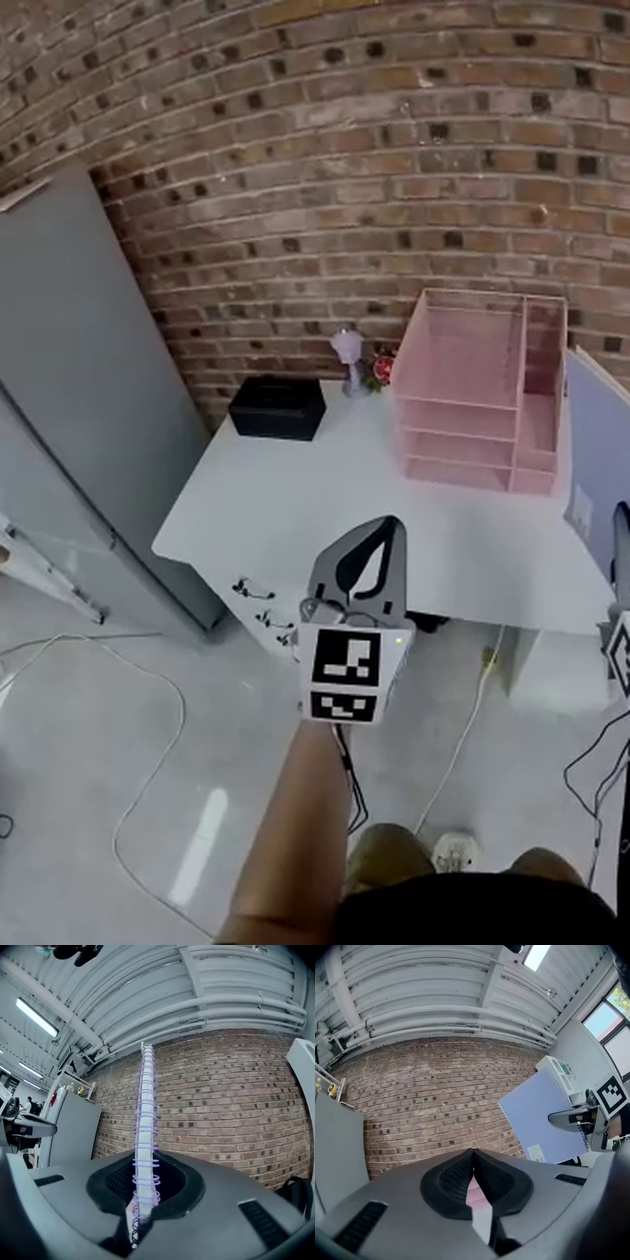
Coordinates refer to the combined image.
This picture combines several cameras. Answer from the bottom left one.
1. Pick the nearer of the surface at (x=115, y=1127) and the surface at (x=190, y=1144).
The surface at (x=190, y=1144).
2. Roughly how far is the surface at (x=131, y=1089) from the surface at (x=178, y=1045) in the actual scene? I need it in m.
0.853 metres.
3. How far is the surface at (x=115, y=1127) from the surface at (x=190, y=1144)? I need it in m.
0.812 metres.
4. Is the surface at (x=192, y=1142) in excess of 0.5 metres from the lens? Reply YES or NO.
YES.
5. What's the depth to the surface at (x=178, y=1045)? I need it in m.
1.128 metres.
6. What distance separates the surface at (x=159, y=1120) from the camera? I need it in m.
0.823 metres.
